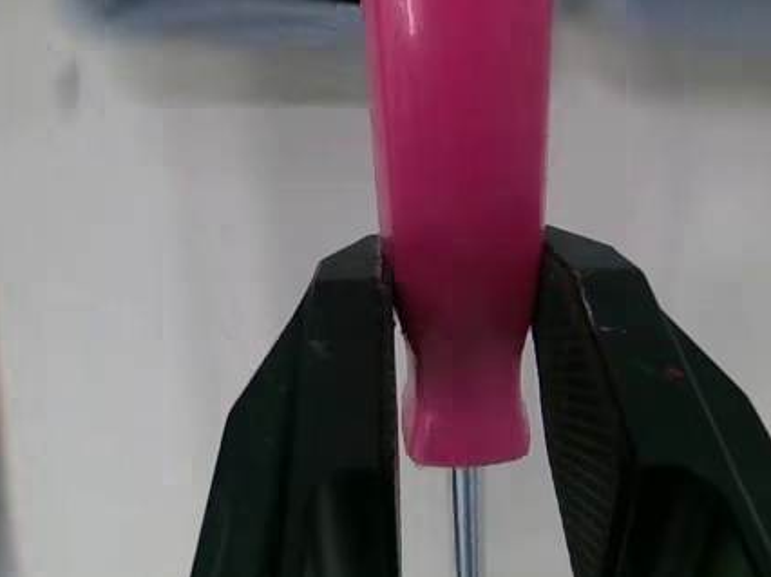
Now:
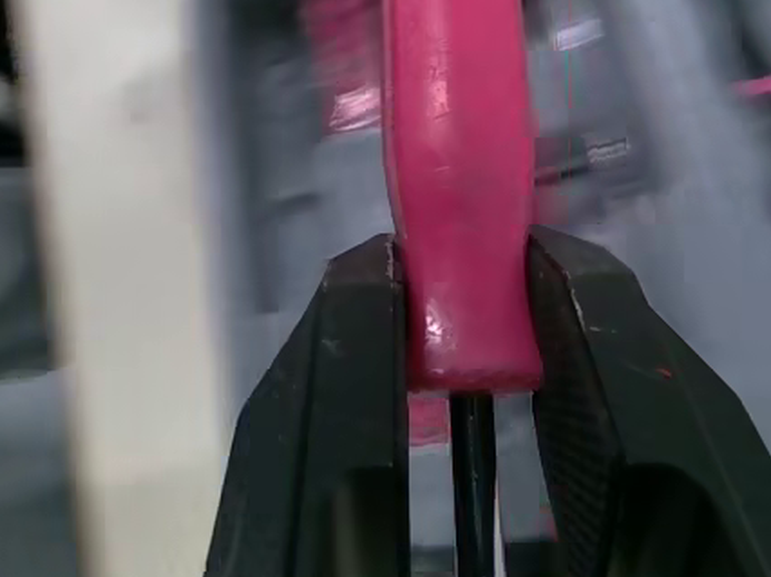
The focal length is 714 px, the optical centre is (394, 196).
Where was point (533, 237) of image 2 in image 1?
on the gripper
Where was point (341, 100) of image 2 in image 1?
out of view
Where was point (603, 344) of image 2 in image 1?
on the gripper
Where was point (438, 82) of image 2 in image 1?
moved
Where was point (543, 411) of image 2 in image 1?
on the gripper
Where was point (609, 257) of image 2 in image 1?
on the gripper
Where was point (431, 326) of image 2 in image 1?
moved
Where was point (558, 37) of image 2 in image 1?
out of view
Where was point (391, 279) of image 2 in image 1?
on the gripper
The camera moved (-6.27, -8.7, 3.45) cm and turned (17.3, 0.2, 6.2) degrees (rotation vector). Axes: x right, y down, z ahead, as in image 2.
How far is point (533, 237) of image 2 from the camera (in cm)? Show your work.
In image 1: it moves with the camera, so can't triangulate
Depth ≈ 9.0 cm
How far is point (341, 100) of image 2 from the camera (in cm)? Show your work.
In image 1: out of view, so can't triangulate
Depth ≈ 18.7 cm
